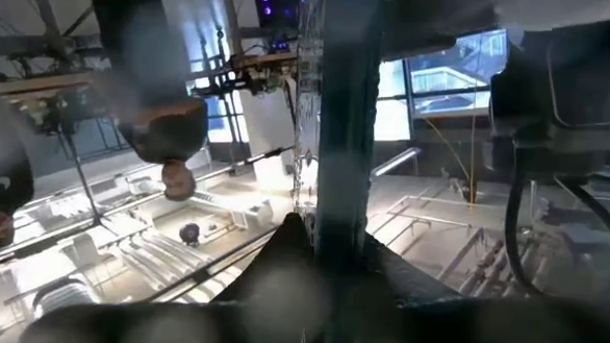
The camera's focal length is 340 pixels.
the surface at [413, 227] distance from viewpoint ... 405.4 cm
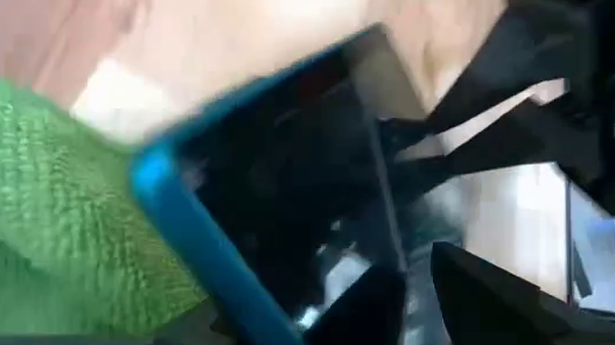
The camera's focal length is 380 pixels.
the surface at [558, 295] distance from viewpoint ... 32.3 cm
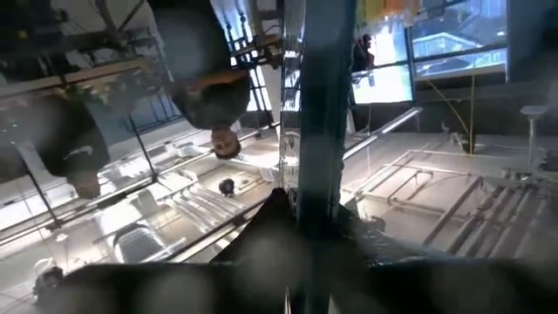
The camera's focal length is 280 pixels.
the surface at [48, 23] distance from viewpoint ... 189.6 cm
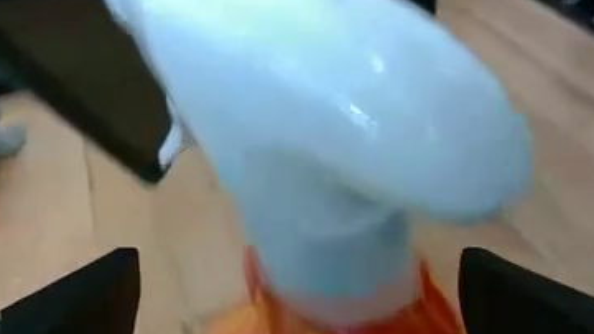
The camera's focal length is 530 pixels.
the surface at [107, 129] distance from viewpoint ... 23.9 cm
